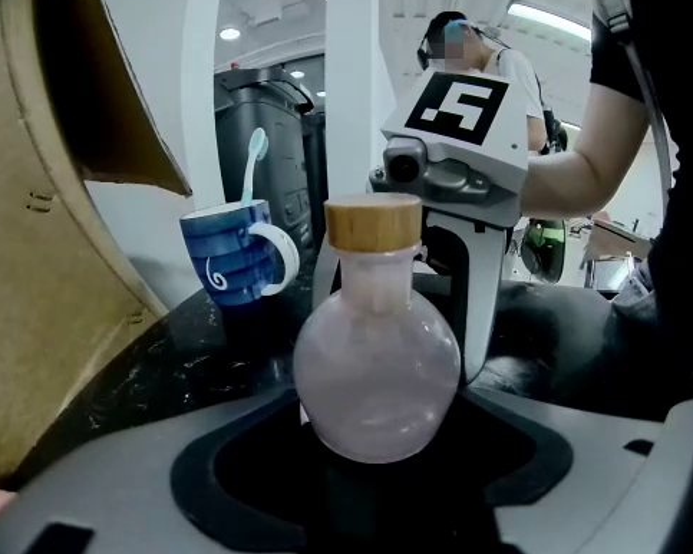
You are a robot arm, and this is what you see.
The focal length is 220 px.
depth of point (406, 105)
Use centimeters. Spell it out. Twelve centimetres.
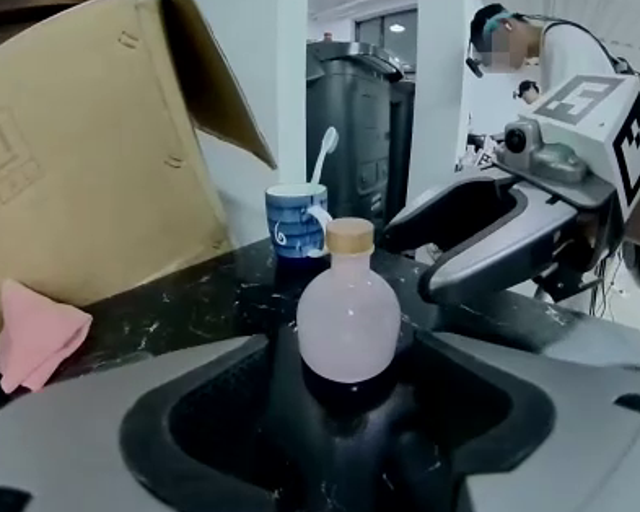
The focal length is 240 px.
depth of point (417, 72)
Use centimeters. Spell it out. Ninety-five centimetres.
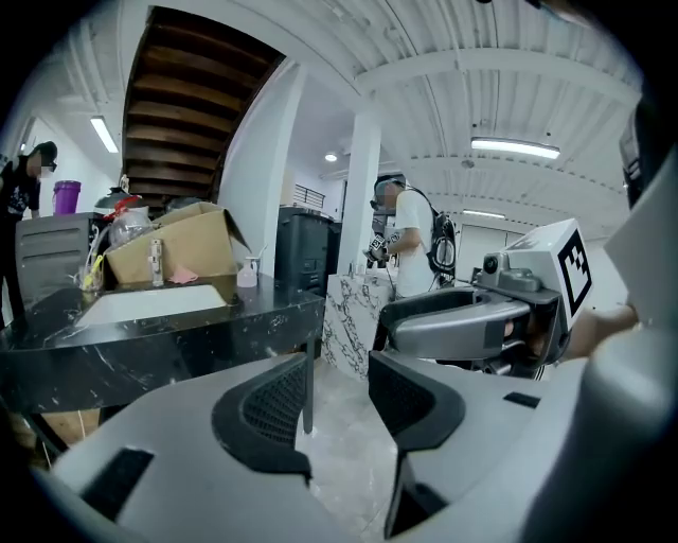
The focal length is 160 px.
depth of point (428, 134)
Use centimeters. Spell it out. One hundred eighty-one centimetres.
